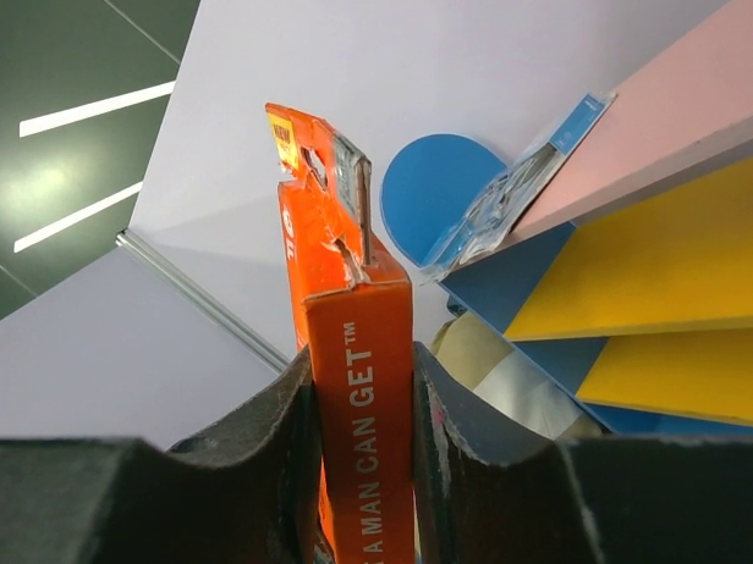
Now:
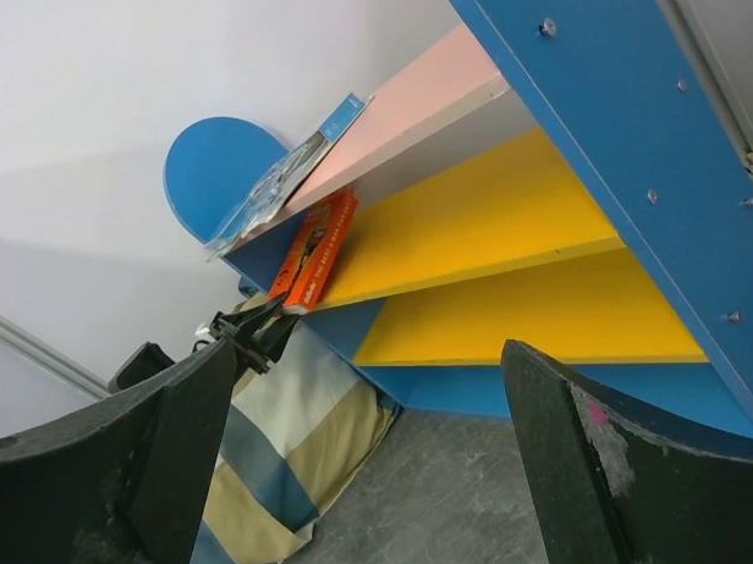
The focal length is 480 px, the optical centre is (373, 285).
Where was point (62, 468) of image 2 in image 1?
on the gripper
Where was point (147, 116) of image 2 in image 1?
[365, 141]
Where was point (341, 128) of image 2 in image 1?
[576, 137]
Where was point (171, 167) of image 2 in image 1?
[387, 189]
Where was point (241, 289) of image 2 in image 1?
[450, 308]
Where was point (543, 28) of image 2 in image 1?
out of view
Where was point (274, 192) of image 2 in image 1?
[497, 215]
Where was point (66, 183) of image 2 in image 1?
hidden
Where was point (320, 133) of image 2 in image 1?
[551, 145]
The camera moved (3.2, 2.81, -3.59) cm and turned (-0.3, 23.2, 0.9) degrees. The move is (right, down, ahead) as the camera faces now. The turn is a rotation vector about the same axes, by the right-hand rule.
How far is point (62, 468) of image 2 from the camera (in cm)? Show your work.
In image 1: it moves with the camera, so can't triangulate
Estimated depth: about 6.8 cm
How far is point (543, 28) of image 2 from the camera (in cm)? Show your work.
In image 1: out of view, so can't triangulate
Estimated depth: about 25.8 cm
